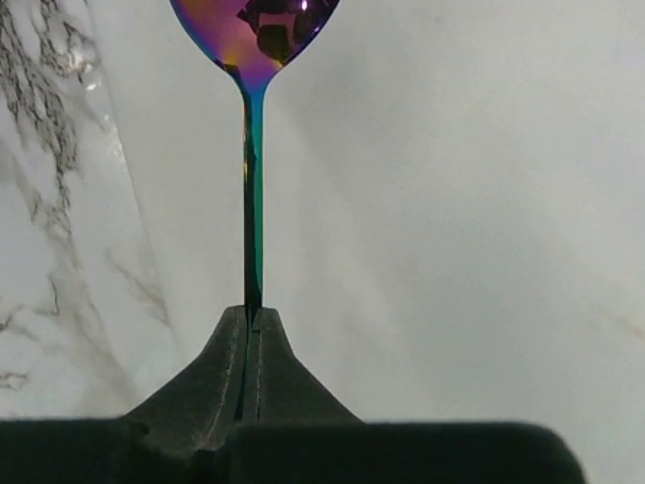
Find the real distance, not the image one, between the surface at (401, 87) and the surface at (602, 134). Tell me briefly. About 6.9cm, straight-line.
I'd like to know which is nearer the camera: the surface at (493, 445) or the surface at (327, 80). Tell me briefly. The surface at (493, 445), I think.
Camera-to-surface at (401, 87) range? Tell me briefly. Roughly 20.3cm.
